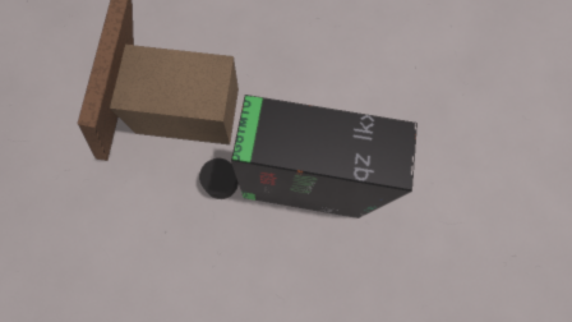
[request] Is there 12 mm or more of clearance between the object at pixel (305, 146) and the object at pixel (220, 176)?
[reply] Nope
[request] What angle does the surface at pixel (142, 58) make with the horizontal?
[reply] 0°
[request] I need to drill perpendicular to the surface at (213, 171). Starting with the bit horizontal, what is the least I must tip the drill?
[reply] 90°
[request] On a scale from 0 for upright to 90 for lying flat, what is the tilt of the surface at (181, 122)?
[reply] 1°
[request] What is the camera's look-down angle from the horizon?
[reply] 75°
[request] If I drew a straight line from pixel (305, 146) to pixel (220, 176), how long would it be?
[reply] 98 mm
